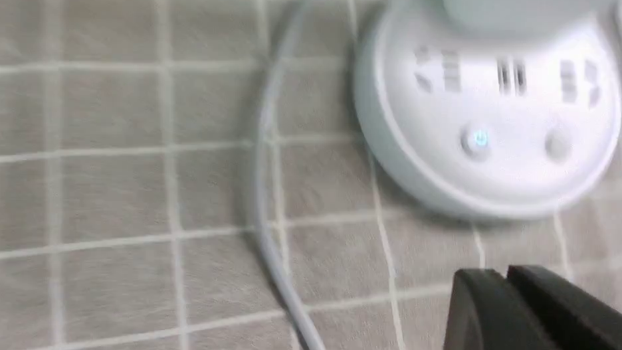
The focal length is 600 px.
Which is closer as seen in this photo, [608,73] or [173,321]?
[173,321]

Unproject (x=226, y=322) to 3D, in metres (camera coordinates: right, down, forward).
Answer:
(-0.038, 0.067, 0.270)

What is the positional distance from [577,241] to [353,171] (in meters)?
0.126

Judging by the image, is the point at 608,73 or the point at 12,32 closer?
the point at 12,32

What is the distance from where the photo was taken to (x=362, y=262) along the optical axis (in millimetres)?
292

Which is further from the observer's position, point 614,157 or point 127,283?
point 614,157

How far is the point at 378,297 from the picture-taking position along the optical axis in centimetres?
29.2

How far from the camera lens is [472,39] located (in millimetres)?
295

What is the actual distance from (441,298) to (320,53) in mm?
136

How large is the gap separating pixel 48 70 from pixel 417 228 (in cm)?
19.1

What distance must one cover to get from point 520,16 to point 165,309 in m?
0.208

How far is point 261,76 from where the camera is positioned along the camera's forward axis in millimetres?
292

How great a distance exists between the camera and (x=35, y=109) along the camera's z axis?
0.857 ft

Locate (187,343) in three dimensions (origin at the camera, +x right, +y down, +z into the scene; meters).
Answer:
(-0.054, 0.075, 0.264)

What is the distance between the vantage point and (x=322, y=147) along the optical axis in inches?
11.65

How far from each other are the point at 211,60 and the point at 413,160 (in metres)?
0.107

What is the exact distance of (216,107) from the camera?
284mm

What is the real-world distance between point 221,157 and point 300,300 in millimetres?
76

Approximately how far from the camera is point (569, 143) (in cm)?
30.0

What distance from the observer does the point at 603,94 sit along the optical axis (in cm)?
31.2

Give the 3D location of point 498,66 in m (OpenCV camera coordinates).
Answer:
(0.090, -0.052, 0.295)
